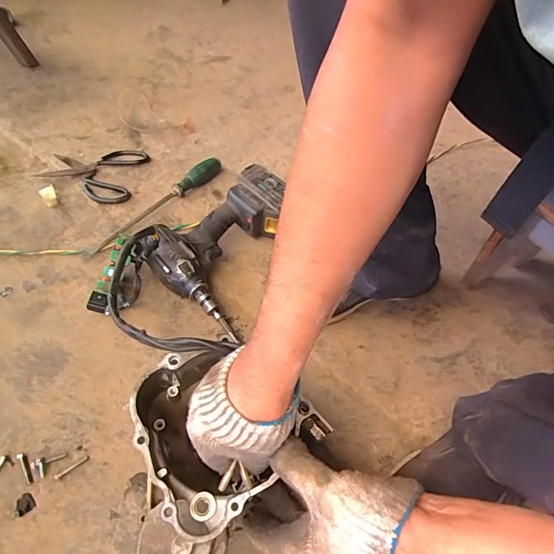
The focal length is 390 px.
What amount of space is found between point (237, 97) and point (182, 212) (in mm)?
452

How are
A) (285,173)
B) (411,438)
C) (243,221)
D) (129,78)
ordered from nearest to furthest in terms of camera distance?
(411,438)
(243,221)
(285,173)
(129,78)

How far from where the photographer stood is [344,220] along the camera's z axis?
0.861 ft

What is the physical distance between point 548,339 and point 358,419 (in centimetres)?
31.6

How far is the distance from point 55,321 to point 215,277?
225mm

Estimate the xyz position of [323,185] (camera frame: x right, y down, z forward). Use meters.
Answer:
(0.031, -0.060, 0.256)

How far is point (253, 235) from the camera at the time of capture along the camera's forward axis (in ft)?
2.110

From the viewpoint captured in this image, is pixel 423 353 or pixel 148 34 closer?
pixel 423 353

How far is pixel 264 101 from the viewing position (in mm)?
981

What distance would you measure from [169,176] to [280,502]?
1.952 feet

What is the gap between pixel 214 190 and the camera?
29.01 inches

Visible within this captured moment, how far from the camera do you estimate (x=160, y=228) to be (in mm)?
559

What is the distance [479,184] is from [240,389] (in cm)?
73.3

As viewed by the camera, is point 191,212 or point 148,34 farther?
point 148,34

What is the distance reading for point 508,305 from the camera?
0.601 meters

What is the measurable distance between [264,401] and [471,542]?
168mm

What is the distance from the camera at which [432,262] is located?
0.520 meters

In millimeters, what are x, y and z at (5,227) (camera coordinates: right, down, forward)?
(-441, -81, 635)

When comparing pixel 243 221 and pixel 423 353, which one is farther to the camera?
pixel 243 221

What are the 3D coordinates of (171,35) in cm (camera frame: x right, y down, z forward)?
(-32.5, -74.2, 120.3)

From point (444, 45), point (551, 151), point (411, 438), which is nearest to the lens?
point (444, 45)

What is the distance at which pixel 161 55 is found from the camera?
3.611 feet

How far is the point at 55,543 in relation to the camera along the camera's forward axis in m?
0.378
